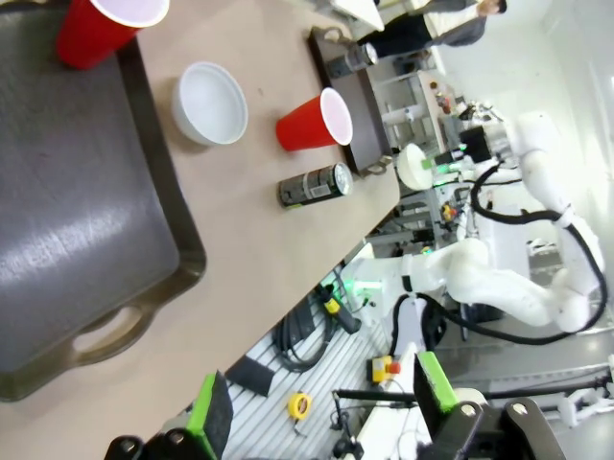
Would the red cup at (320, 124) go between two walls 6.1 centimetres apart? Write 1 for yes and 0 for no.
0
